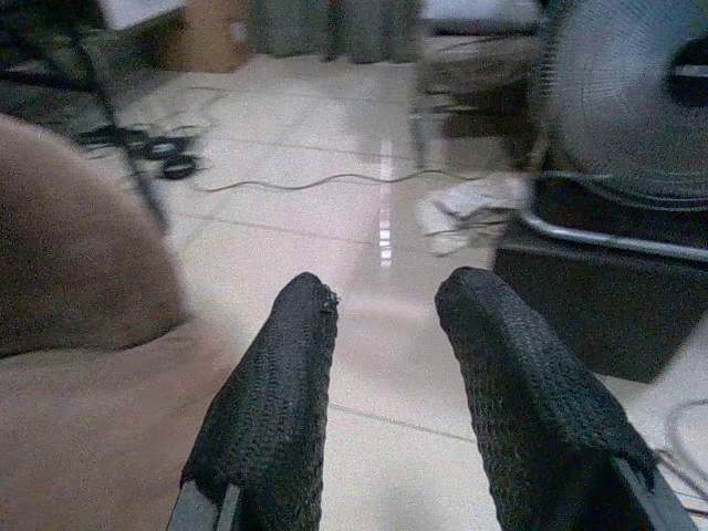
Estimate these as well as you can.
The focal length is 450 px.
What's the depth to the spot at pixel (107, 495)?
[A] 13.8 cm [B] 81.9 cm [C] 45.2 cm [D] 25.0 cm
[C] 45.2 cm
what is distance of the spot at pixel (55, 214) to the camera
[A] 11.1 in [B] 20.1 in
[B] 20.1 in
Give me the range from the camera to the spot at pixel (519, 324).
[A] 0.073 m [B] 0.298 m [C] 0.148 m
[A] 0.073 m
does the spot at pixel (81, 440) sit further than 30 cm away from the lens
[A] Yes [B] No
[A] Yes
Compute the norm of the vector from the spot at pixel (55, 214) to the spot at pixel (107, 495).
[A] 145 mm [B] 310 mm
[B] 310 mm
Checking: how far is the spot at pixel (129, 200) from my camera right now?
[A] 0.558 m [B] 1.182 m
[A] 0.558 m
